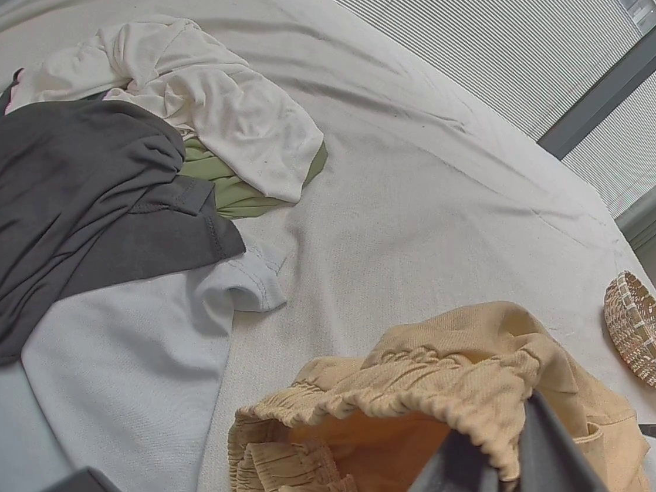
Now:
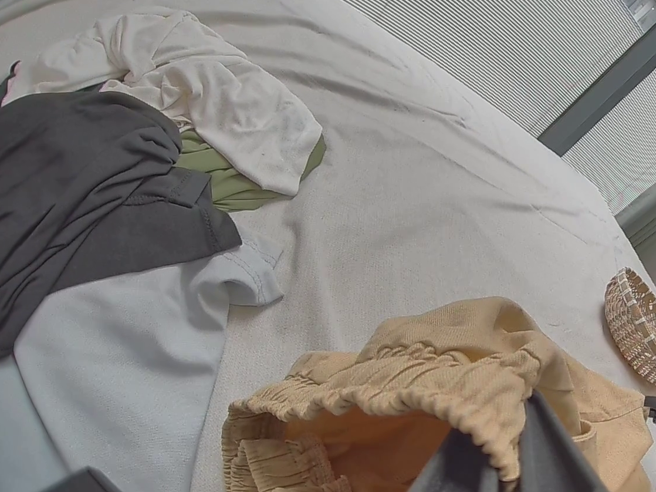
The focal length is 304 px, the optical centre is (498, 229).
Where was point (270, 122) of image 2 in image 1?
[272, 130]
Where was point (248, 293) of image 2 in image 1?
[252, 300]
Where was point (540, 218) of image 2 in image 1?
[540, 222]
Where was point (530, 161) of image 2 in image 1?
[530, 166]
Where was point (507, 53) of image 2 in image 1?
[506, 58]
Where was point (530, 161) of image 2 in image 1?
[530, 165]
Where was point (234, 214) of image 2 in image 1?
[237, 221]
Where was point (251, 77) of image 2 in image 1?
[253, 85]
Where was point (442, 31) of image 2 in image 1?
[442, 36]
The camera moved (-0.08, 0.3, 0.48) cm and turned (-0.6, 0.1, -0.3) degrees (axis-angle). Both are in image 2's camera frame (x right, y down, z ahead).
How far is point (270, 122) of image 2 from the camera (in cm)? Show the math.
Match in image 1: (272, 130)
Lens distortion: too large to triangulate
Estimated depth ≈ 26.9 cm
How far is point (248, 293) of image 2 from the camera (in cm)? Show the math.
Match in image 1: (252, 300)
Lens distortion: too large to triangulate
Estimated depth ≈ 17.8 cm
